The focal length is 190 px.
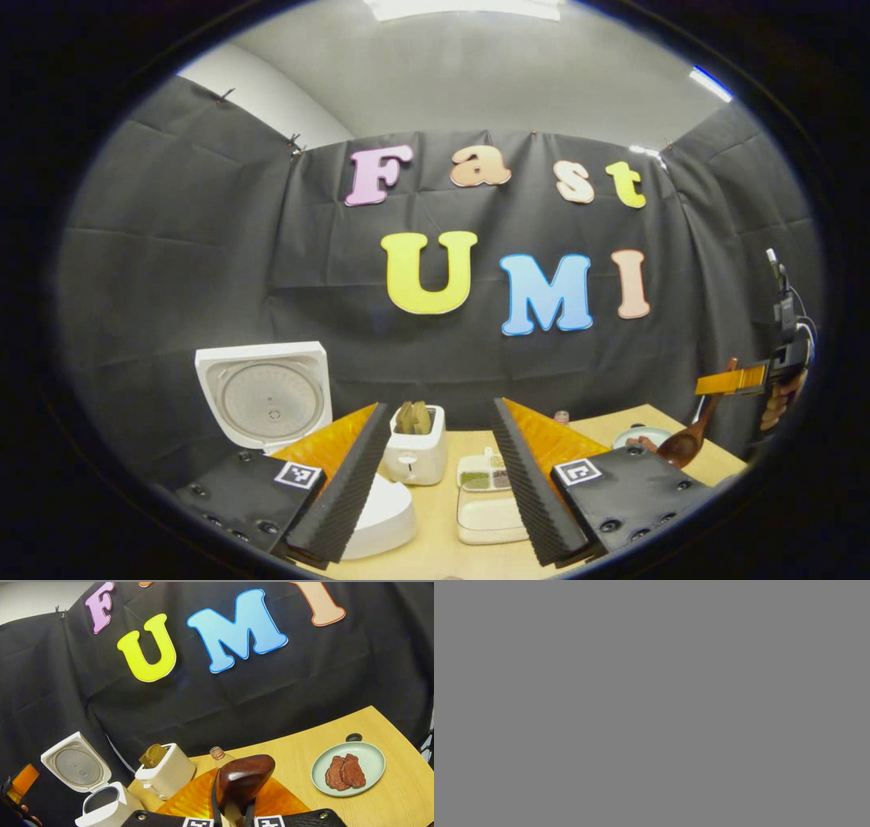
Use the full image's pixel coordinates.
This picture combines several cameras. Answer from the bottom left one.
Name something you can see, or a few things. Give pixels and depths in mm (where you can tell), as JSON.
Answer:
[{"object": "wooden table", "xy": [402, 807]}, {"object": "wooden spoon", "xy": [244, 774], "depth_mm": 91}, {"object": "cooker", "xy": [103, 815]}, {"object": "small bottle", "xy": [219, 754], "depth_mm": 428}]

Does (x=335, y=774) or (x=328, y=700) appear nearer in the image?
(x=335, y=774)

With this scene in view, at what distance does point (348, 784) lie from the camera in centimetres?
31.2

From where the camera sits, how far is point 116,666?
90.6cm

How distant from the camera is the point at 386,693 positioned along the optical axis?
0.529 meters

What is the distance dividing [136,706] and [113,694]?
0.635ft

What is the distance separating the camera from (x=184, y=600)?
692 millimetres

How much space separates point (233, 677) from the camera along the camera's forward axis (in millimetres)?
743

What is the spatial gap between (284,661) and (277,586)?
35.8 cm

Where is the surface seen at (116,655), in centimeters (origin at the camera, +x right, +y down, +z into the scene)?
(-57.4, -29.6, 88.5)

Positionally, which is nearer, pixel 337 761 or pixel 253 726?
pixel 337 761

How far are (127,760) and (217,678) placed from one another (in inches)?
37.33

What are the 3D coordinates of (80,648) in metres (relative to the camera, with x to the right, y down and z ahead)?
(-0.976, -0.413, 0.968)

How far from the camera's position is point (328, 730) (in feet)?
1.839

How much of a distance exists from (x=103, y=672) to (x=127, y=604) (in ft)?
1.549

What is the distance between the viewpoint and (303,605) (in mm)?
554

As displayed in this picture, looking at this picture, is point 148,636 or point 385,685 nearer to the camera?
point 385,685

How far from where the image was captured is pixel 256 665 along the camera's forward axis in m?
0.700
